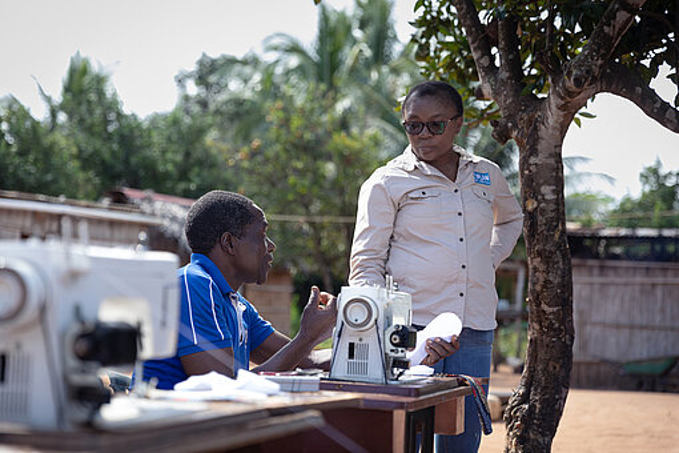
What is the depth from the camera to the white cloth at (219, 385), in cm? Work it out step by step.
Edges: (170, 392), (281, 392)
Real size across the line of sight ≈ 30.4 cm
Apparent size = 281 - 170 = 111 px
Focal length ≈ 870 px
Distance = focal length · real size / apparent size = 870 · 30.4 / 111 = 238.3 cm
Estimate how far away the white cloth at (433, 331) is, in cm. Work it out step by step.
Edges: (406, 358), (459, 318)
Real size across the line of sight ≈ 26.2 cm
Apparent size = √((459 - 406)² + (358 - 318)²) = 66 px
Distance = focal length · real size / apparent size = 870 · 26.2 / 66 = 345.4 cm
